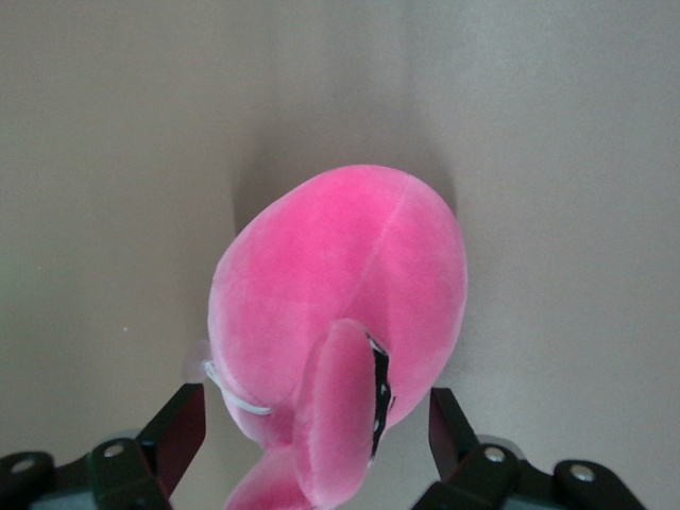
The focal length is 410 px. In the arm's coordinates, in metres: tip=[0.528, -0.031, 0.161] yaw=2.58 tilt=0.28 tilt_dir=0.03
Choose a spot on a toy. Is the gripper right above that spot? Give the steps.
Toy: pixel (338, 291)
Going straight down, the gripper lands at: (317, 415)
Error right in the image ≈ 0.006 m
Error up in the image ≈ 0.046 m
Image right, in the arm's axes = (cos(yaw), sin(yaw)) = (cos(2.58), sin(2.58)) = (-0.846, 0.533)
Image up, in the arm's axes = (-sin(yaw), cos(yaw)) = (-0.533, -0.846)
Move = error right × image right + error up × image up = 0.006 × (-0.846, 0.533) + 0.046 × (-0.533, -0.846) = (-0.030, -0.036) m
Goal = tip + move = (0.528, -0.031) + (-0.030, -0.036) = (0.498, -0.067) m
Length of the move = √((-0.030)² + (-0.036)²) = 0.047 m
Lined up (within 0.02 m)? 0.047 ≥ 0.02, so no
